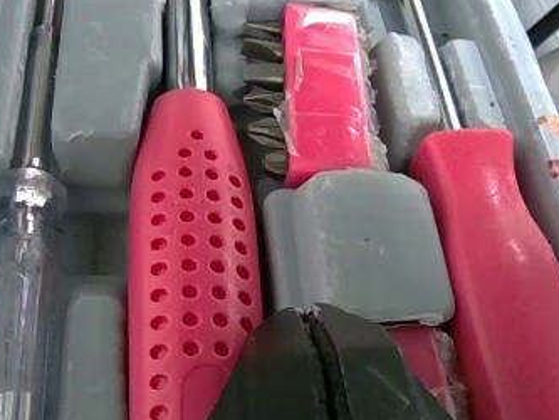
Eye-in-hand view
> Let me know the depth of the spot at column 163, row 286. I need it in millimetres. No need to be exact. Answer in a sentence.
Relative to the camera, the spot at column 163, row 286 sits at a depth of 100 millimetres.
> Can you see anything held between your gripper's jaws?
No, nothing visible
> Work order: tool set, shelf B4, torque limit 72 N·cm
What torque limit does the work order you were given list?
72 N·cm
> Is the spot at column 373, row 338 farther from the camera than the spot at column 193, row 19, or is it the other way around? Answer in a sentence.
Measured from the camera, the farther of the spot at column 373, row 338 and the spot at column 193, row 19 is the spot at column 193, row 19.
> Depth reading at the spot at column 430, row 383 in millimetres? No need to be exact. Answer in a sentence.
By my estimate, the spot at column 430, row 383 is 101 millimetres from the camera.
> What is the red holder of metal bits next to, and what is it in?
It is in the grey tray, next to the metal shaft of the tool with the perforated handle.
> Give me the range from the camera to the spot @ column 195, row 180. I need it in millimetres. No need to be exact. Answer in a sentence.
By my estimate, the spot @ column 195, row 180 is 111 millimetres from the camera.
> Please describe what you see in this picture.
A grey moulded tray holds tools with pinkish-red handles, a clear-handled tool and a red holder of metal bits, with dark gripper jaws at the bottom edge.
